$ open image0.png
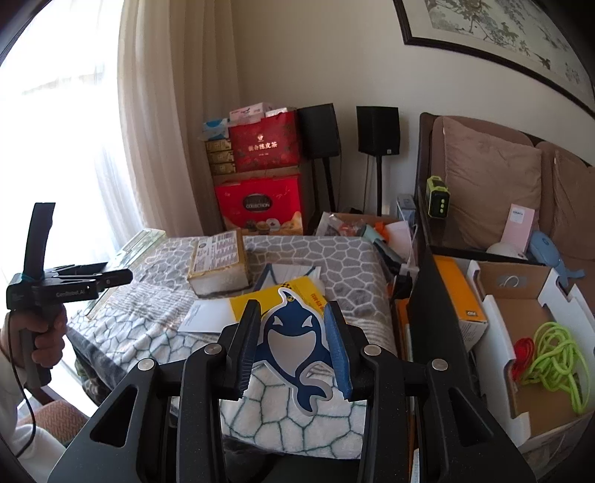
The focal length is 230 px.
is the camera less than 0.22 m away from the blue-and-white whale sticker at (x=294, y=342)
Yes

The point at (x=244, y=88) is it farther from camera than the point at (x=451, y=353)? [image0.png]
Yes

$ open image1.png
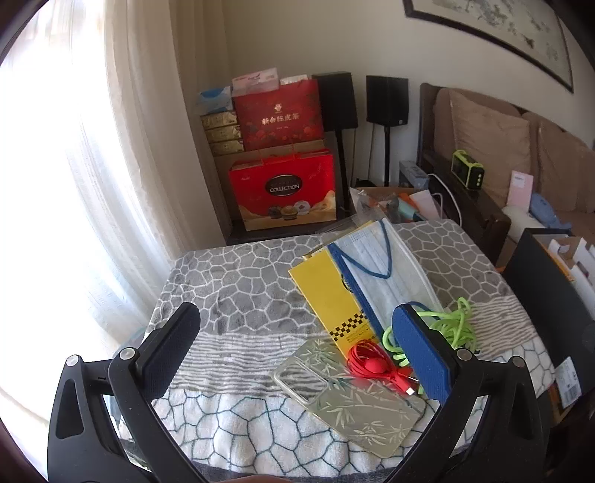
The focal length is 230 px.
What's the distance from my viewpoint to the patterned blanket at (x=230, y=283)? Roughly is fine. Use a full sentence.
Seen from the camera, the patterned blanket at (x=230, y=283) lies at a depth of 0.36 m.

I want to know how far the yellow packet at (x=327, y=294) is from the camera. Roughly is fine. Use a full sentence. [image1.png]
From where the picture was taken, the yellow packet at (x=327, y=294) is about 0.24 m away.

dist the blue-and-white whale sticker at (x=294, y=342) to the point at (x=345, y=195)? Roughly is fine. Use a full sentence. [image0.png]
The vector from the blue-and-white whale sticker at (x=294, y=342) to the point at (x=345, y=195) has a length of 1.13 m.

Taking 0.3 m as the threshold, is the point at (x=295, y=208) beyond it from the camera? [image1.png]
Yes

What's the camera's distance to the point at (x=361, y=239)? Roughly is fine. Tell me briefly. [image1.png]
The point at (x=361, y=239) sits 0.26 m from the camera.

